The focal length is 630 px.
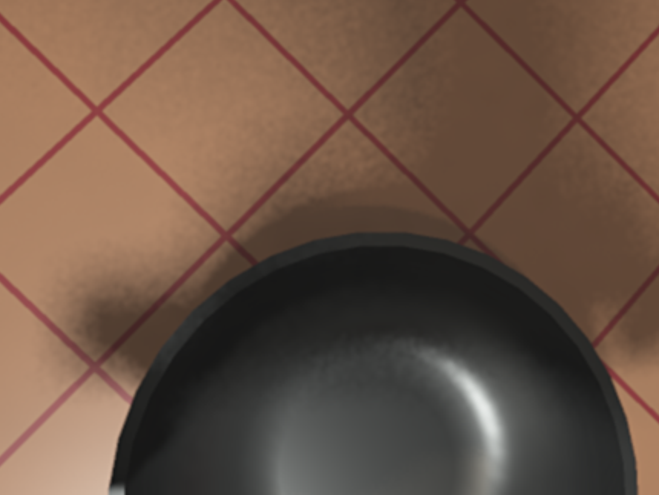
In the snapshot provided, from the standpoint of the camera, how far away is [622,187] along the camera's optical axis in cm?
16.7

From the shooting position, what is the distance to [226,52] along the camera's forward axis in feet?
0.525

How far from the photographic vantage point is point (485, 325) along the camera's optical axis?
146 mm

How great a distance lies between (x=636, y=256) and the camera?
0.545 ft

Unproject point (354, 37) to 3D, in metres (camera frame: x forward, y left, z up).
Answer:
(0.164, -0.007, 0.055)

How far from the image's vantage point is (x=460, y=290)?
142 millimetres

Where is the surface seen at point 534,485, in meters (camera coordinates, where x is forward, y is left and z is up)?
(0.148, -0.049, -0.057)

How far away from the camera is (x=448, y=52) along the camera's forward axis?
0.544ft

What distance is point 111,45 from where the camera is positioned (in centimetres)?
15.7

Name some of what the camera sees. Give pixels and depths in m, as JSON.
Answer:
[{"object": "bowl", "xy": [376, 449], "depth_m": 0.151}]

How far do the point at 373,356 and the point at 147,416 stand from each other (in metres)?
0.055

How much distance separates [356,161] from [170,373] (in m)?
0.070

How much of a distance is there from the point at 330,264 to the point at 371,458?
5.0 cm

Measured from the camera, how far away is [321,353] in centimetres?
15.1
